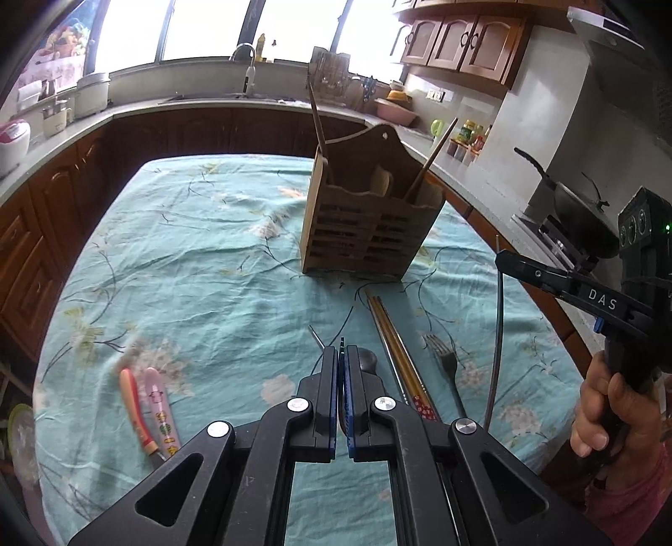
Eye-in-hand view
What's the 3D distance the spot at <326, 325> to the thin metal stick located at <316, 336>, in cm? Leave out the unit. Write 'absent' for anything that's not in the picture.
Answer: 1.9
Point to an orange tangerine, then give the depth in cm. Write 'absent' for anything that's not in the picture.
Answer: absent
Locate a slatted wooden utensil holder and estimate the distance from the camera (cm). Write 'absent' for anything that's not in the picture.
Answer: <369, 227>, 29.9 cm
